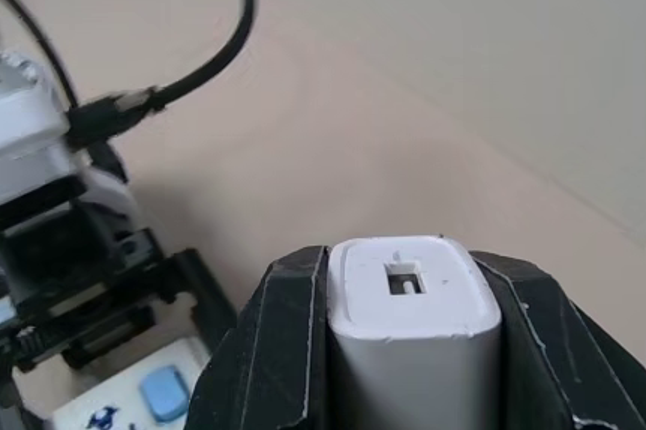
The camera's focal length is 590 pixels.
Q1. Find the depth of the white charger at pixel <414, 312>. I need it in millimetres. Number only.
A1. 74

Q2. To pick up the blue switch at pixel <165, 391>, how wide is it across in millimetres? Number only.
A2. 14

Q3. In this picture, how far from the camera is the blue switch at pixel <165, 391> in millimetres? Number only.
A3. 202

